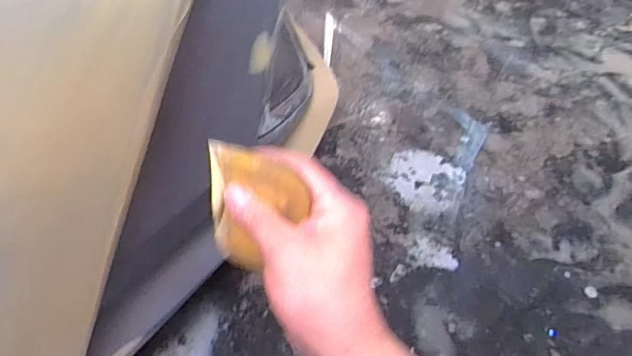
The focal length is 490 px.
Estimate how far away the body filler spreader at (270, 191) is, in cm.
31.7
